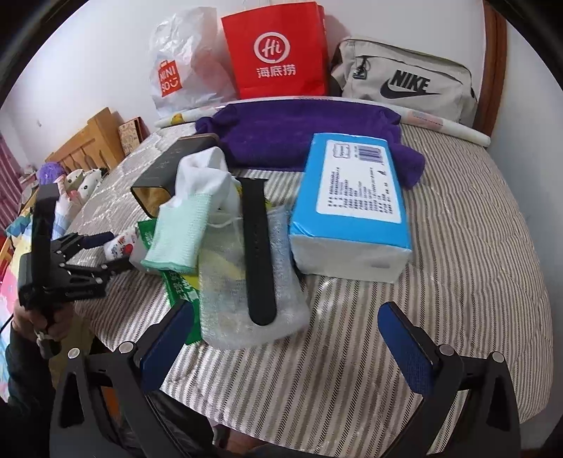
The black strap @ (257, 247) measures 21 millimeters across.
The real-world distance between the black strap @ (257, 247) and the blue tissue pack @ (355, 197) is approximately 86 millimeters.
